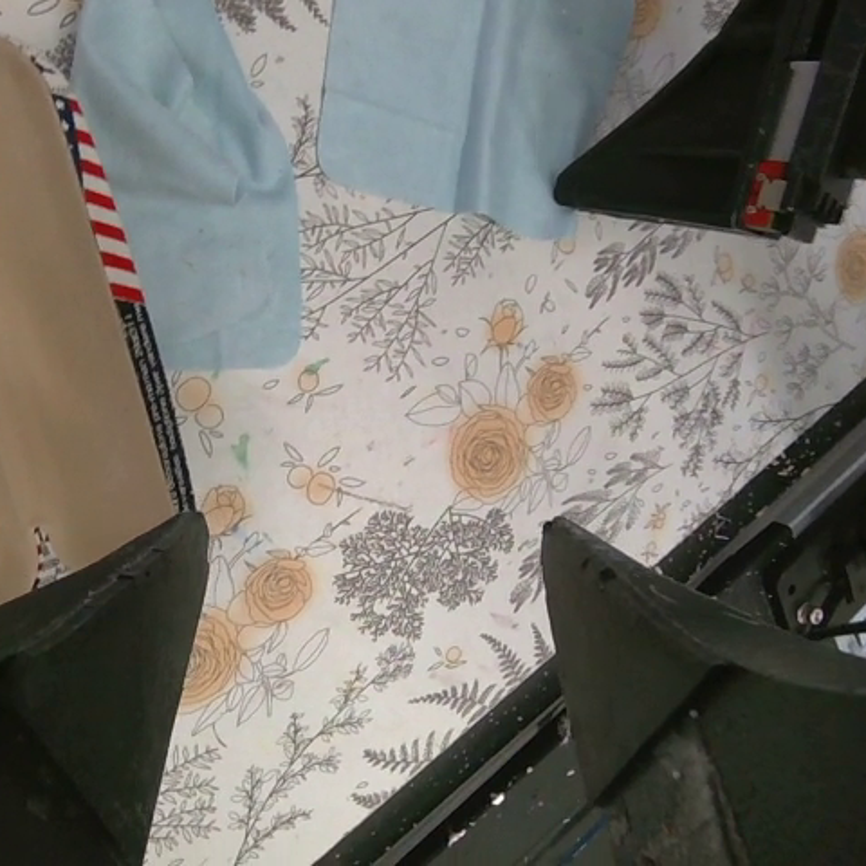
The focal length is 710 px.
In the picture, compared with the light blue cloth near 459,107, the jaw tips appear lower.
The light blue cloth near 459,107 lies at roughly 276 mm from the camera.
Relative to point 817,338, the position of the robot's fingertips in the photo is lower.
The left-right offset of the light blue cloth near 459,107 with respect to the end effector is 32 mm to the right.
